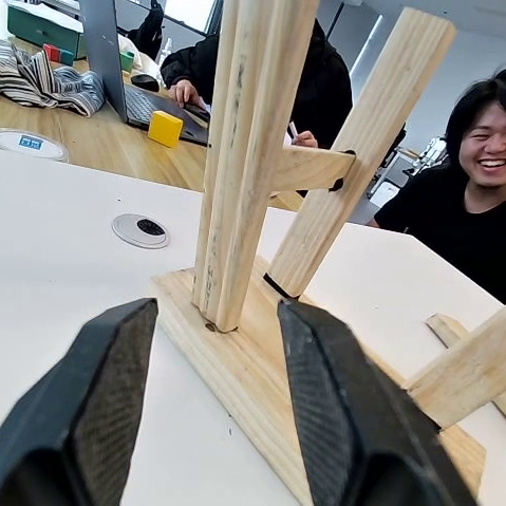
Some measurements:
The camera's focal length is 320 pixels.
1. How far is the yellow block at (165, 126) from where the picture was taken?
A. 135.7cm
B. 44.4cm
C. 93.5cm
D. 64.5cm
D
2. What does the yellow block at (165, 126) measure across?
A. 6.2cm
B. 13.1cm
A
